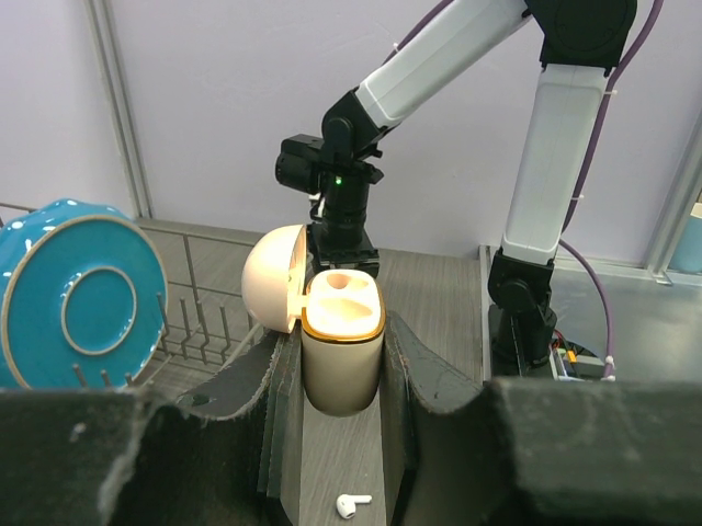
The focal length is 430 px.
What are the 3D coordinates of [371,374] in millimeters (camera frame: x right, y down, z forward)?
(5, 29, 114)

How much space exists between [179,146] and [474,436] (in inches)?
36.79

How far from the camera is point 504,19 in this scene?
0.377m

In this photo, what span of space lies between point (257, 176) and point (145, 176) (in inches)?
10.37

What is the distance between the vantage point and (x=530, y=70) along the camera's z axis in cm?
66.0

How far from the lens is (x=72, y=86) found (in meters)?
0.746

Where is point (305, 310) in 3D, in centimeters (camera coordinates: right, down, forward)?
(-1.3, 1.2, 11.8)

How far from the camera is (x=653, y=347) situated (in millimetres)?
564

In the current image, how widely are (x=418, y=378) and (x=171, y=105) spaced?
0.892 m

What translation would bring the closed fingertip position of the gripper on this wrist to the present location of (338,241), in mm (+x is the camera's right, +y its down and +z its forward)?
(-14, -49, 409)

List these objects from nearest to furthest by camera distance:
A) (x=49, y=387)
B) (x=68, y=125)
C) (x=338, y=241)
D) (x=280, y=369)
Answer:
(x=280, y=369) < (x=49, y=387) < (x=338, y=241) < (x=68, y=125)

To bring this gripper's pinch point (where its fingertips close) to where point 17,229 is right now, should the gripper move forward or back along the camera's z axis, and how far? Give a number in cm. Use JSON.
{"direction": "forward", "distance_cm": 17.4}

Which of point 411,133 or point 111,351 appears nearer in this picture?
point 111,351

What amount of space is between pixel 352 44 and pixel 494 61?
228 mm

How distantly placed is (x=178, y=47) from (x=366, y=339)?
845 mm

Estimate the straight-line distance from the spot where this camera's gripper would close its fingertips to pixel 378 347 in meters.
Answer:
0.038

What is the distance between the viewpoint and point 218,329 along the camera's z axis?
581 millimetres

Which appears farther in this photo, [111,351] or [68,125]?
[68,125]

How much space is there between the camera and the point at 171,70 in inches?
31.34

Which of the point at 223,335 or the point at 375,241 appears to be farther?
the point at 375,241

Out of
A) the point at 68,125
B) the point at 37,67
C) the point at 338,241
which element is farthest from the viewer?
the point at 68,125

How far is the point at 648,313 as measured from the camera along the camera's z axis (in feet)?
2.074

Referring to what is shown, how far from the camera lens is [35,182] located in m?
0.702

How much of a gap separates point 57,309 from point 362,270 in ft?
1.111

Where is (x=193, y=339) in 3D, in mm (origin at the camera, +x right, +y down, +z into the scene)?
(-207, 97, 561)

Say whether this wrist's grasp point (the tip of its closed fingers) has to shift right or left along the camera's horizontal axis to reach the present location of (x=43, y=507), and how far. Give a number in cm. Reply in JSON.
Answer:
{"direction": "left", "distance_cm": 1.7}

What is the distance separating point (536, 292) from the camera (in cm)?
46.4
